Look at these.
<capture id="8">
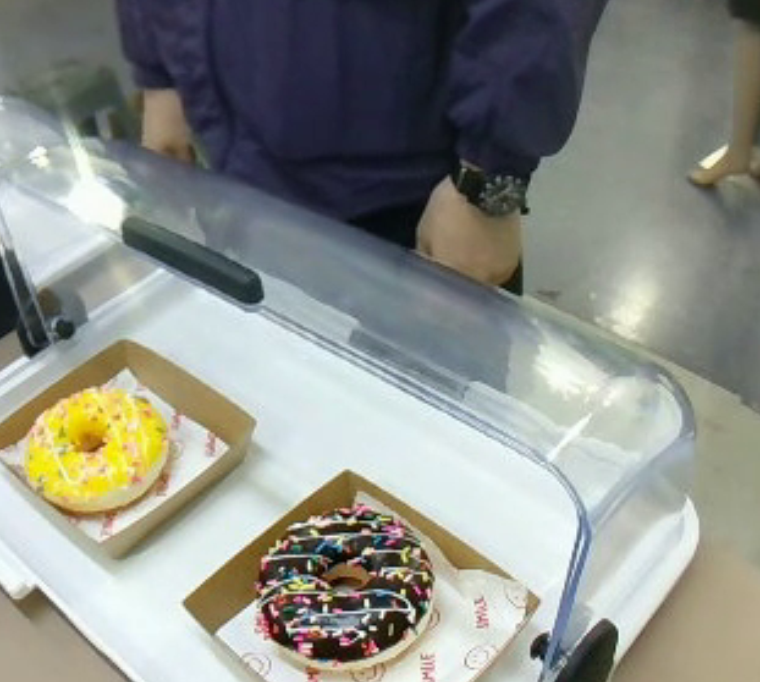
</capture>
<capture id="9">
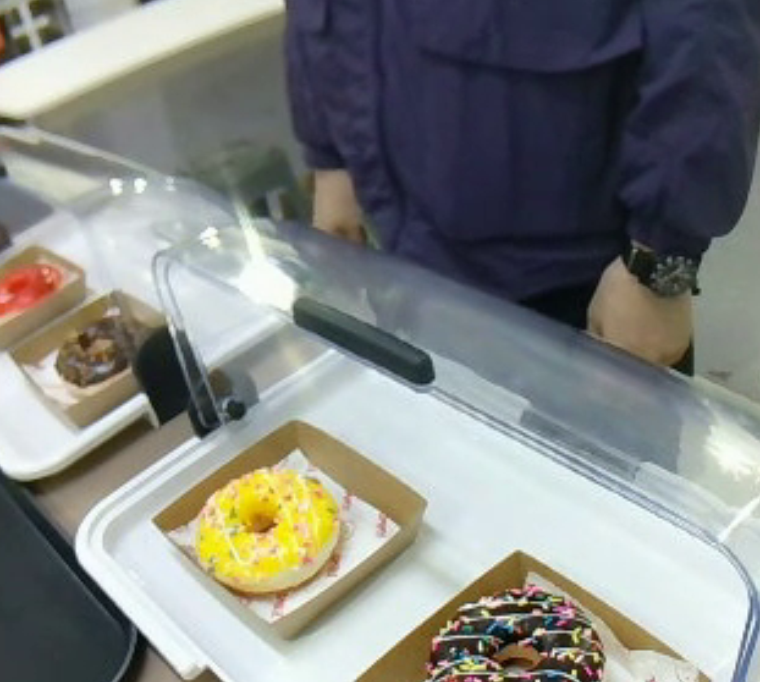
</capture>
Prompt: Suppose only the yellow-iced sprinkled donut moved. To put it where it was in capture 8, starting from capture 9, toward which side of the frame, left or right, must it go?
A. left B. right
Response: A

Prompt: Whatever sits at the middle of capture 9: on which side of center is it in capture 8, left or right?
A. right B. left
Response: B

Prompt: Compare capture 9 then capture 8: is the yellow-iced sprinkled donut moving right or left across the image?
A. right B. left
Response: B

